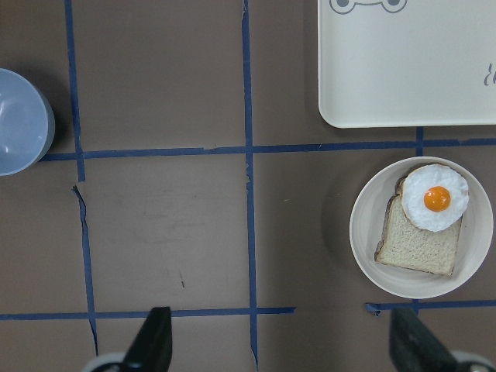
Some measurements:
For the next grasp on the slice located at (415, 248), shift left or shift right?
right

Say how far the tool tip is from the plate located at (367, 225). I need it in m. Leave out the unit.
0.391

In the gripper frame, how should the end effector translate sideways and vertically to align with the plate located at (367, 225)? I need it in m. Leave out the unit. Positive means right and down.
(0.157, 0.036)

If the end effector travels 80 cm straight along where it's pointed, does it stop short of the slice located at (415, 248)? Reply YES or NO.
NO

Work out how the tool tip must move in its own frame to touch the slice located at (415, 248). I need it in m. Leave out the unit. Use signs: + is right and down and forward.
(0.221, 0.065, 0.340)

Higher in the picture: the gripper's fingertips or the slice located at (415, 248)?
the slice located at (415, 248)

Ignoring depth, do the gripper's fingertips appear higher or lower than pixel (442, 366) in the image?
higher

